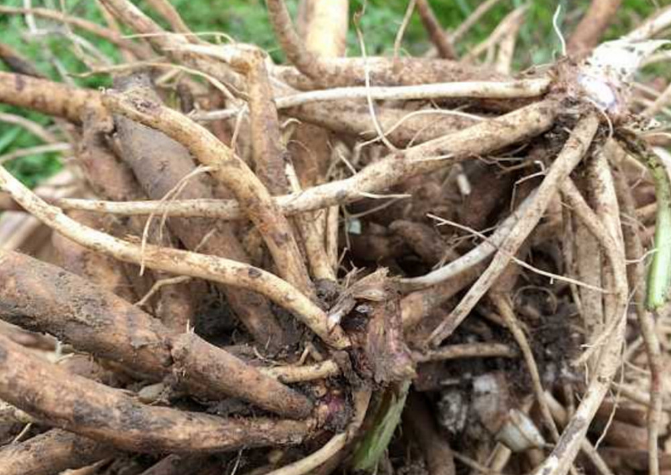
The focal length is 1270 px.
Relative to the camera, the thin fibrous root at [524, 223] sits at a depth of 541 millimeters.
